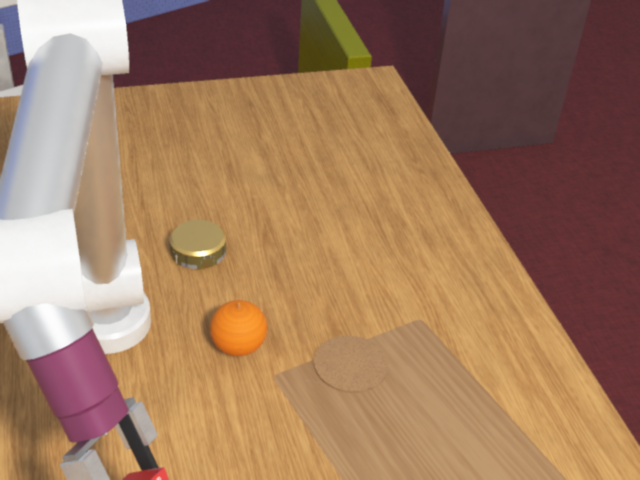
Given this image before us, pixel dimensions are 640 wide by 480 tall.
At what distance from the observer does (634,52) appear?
3.76 metres

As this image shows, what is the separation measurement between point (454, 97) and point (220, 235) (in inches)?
68.75

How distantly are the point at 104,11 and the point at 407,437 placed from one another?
0.63m

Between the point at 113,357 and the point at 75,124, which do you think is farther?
the point at 113,357

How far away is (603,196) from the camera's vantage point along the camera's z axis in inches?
116.51

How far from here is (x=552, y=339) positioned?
1.28m

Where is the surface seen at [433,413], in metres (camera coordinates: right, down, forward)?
(0.147, 0.224, 1.168)

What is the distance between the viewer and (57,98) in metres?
0.81

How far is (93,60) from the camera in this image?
848 mm

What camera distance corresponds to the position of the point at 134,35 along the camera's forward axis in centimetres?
361.9

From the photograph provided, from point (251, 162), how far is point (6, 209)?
0.84 meters

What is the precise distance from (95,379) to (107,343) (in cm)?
44.3

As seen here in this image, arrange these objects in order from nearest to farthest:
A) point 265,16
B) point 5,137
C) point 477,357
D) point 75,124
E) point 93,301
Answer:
point 75,124 < point 93,301 < point 477,357 < point 5,137 < point 265,16

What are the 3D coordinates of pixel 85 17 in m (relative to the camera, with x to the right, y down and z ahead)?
(-0.219, -0.208, 0.845)

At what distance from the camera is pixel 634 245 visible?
2.77m

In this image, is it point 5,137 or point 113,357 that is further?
point 5,137

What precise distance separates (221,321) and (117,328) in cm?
14.2

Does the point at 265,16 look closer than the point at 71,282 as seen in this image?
No

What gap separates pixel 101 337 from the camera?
1192mm

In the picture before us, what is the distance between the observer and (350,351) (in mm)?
1238

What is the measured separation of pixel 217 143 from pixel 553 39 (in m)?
1.66

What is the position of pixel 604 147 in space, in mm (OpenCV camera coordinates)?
(1004, -326, 3188)

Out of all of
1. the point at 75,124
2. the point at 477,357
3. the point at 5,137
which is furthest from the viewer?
the point at 5,137
